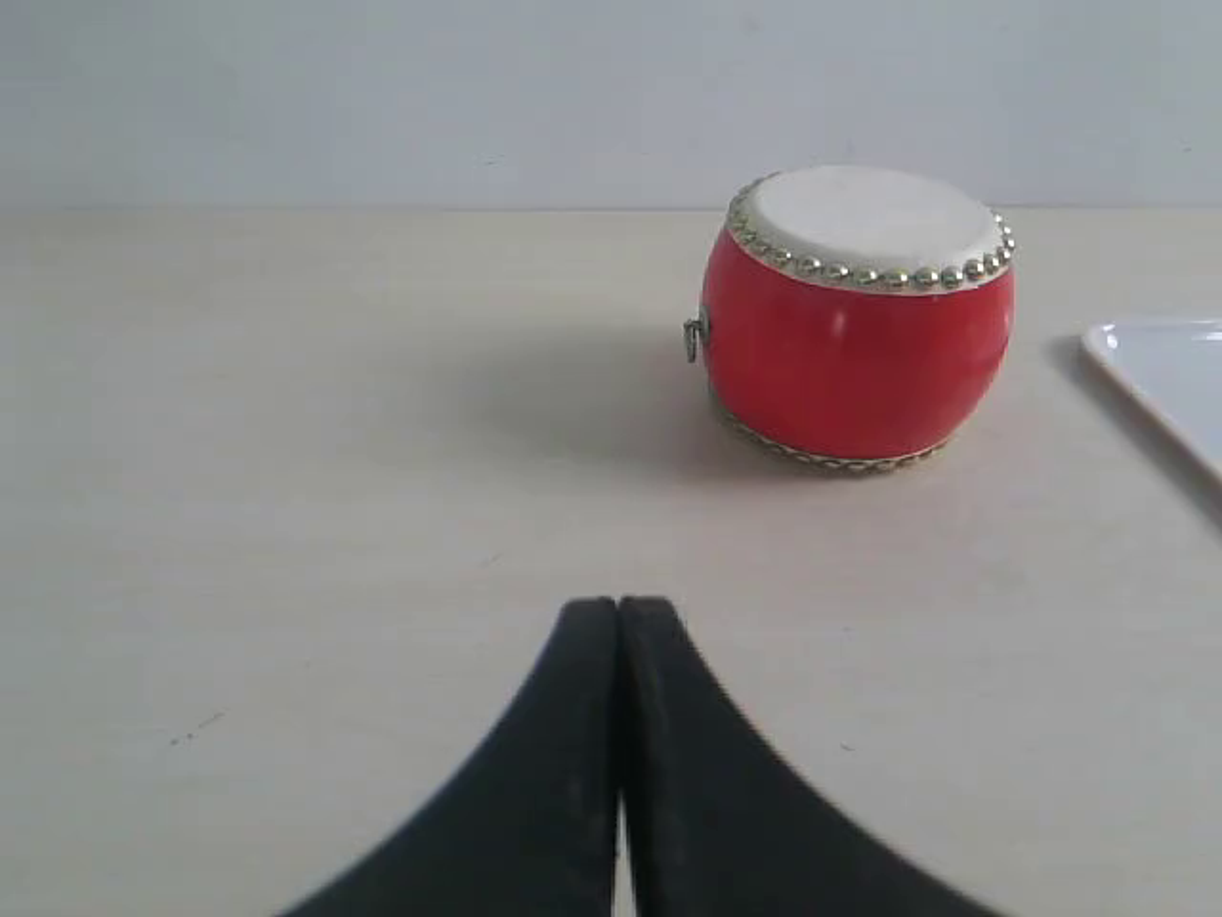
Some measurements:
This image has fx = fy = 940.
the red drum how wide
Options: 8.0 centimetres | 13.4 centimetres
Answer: 13.4 centimetres
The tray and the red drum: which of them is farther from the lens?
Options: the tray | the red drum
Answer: the tray
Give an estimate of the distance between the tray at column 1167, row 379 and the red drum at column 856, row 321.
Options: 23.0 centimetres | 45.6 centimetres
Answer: 23.0 centimetres
